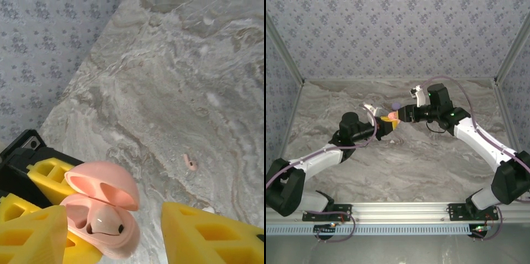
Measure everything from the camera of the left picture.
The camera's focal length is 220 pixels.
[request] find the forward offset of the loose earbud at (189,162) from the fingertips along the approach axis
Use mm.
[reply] 214 mm
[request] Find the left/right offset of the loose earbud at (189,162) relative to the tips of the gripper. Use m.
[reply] right by 0.121 m
